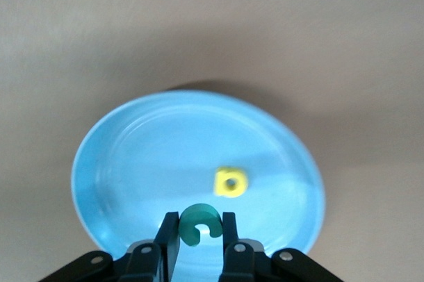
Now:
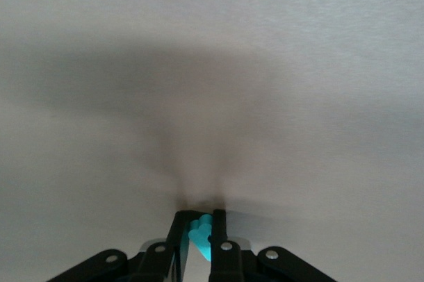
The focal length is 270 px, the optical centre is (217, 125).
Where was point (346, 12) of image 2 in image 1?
out of view
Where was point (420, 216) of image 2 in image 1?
out of view
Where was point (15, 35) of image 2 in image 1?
out of view
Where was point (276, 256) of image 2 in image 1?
on the gripper
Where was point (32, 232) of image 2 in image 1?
[422, 275]
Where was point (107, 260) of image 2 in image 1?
on the gripper
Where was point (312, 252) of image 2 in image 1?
out of view
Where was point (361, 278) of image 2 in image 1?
out of view
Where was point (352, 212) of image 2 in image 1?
out of view
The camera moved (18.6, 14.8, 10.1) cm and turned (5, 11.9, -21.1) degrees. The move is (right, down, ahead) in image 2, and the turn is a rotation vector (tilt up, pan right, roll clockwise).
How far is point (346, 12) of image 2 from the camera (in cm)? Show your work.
In image 1: out of view, so can't triangulate
Depth by eye ≈ 12.1 cm
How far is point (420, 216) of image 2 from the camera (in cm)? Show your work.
In image 1: out of view, so can't triangulate
Depth by eye ≈ 15.3 cm
